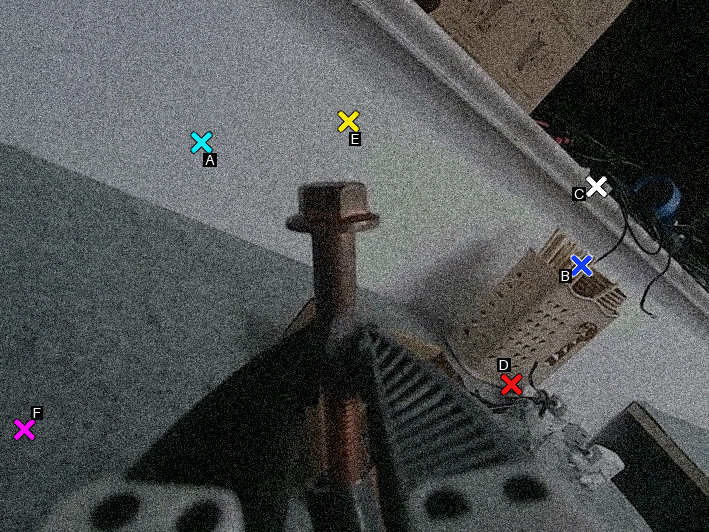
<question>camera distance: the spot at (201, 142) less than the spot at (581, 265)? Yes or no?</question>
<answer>yes</answer>
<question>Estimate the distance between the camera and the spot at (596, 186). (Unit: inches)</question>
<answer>around 24.9 inches</answer>
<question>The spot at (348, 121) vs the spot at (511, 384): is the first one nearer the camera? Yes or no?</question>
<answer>yes</answer>
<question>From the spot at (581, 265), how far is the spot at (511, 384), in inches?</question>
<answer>around 6.9 inches</answer>
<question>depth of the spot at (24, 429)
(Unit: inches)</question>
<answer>around 8.5 inches</answer>
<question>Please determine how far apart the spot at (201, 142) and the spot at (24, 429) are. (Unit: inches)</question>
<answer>around 11.1 inches</answer>
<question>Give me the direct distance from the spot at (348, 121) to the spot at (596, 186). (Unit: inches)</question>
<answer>around 13.8 inches</answer>
